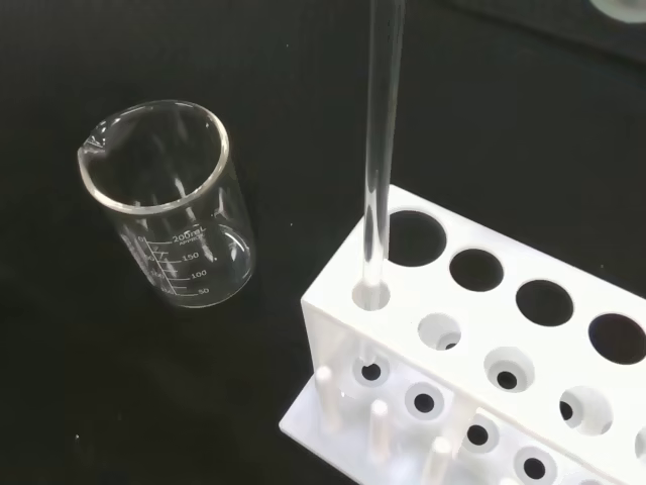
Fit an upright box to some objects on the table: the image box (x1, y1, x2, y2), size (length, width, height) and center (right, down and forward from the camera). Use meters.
- clear glass beaker: [78, 100, 255, 308], [0.070, 0.066, 0.098], [-0.075, -0.015, 0.328] m

